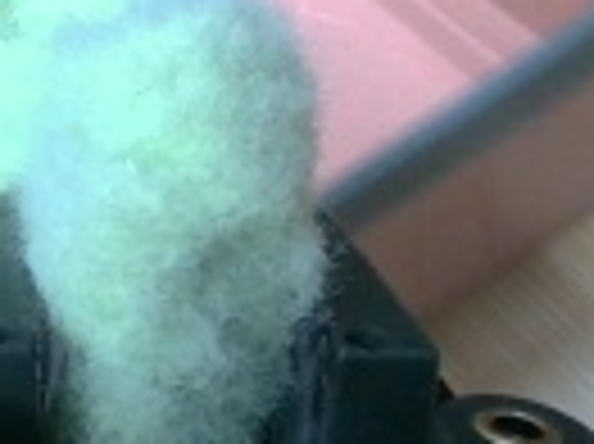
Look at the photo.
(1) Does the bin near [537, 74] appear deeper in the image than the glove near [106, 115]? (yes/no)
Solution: Yes
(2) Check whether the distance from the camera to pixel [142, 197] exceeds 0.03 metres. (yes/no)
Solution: Yes
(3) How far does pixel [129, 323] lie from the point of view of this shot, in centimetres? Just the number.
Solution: 7.4
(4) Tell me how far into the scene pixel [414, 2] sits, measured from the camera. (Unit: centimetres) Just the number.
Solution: 33.9
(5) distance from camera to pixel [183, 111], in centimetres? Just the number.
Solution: 7.5
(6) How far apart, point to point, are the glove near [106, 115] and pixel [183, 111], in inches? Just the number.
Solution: 0.2
